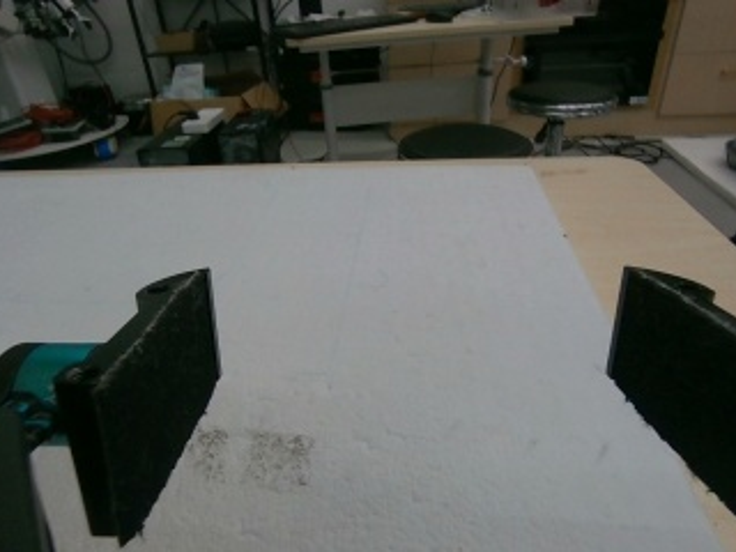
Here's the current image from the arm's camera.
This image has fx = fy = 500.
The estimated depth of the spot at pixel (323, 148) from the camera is 2.5 meters.
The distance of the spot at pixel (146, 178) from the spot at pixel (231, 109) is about 2.2 meters.
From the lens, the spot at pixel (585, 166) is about 0.4 meters away.
